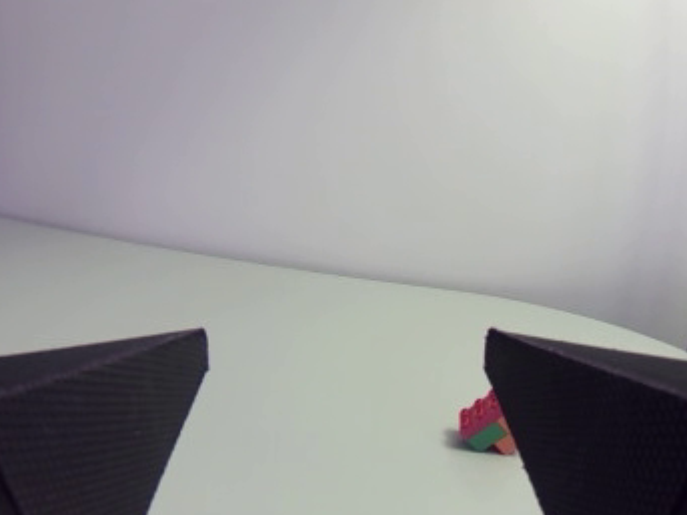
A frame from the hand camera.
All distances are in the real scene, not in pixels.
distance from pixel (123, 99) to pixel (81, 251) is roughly 29.9 centimetres
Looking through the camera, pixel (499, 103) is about 70.9 centimetres away.
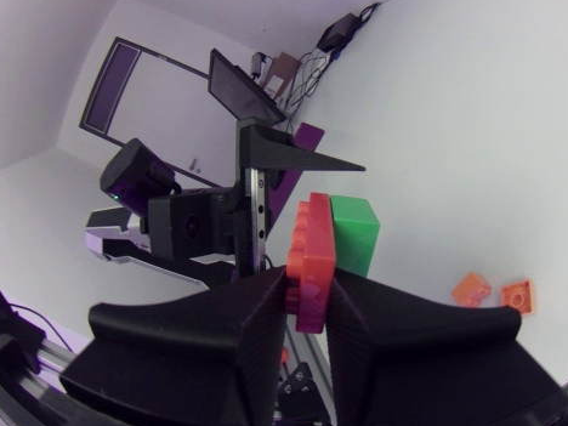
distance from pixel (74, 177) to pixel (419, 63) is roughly 285.7 centimetres
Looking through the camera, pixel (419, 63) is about 44.4 centimetres away.
